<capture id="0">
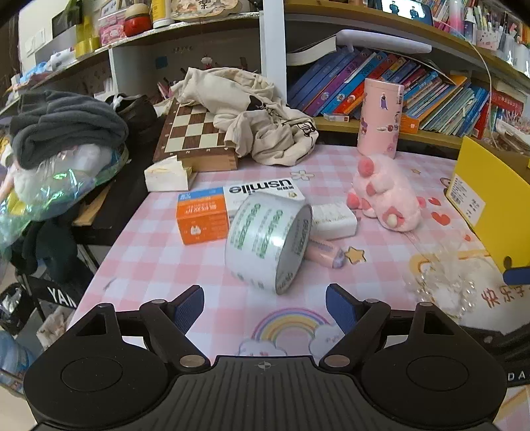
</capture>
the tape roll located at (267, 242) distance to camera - 6.9 inches
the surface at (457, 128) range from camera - 20.6 inches
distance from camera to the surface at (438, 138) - 19.7 inches
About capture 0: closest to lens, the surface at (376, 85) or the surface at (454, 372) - The surface at (454, 372)
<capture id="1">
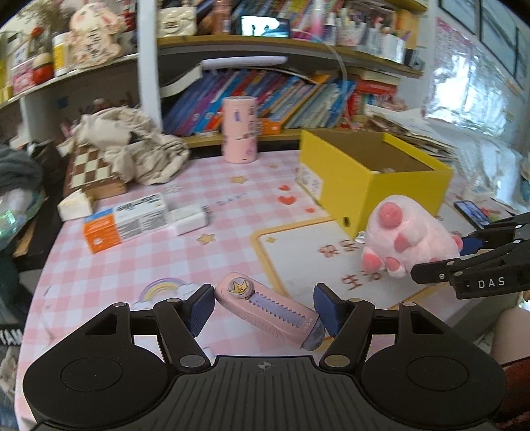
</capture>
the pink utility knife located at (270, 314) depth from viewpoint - 5.3 inches
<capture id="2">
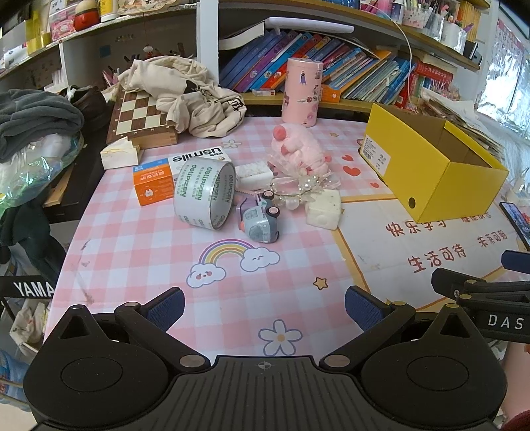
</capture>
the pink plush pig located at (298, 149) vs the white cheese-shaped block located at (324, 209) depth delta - 2.3 inches
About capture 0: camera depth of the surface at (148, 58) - 23.3 inches
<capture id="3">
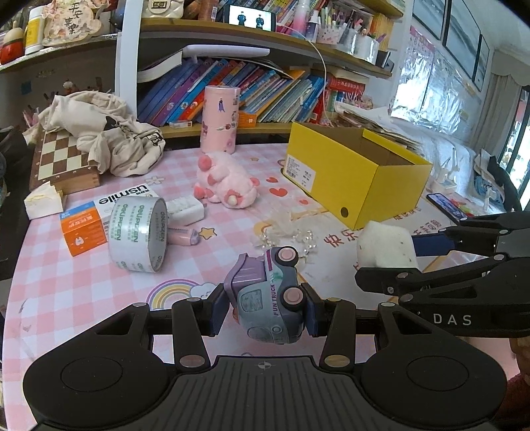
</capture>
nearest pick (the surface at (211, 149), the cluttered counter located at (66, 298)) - The cluttered counter located at (66, 298)
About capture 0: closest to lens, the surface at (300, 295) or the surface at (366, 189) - The surface at (300, 295)
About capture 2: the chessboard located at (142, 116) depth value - 16.5 inches
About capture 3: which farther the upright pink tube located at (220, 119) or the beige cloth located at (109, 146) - The upright pink tube
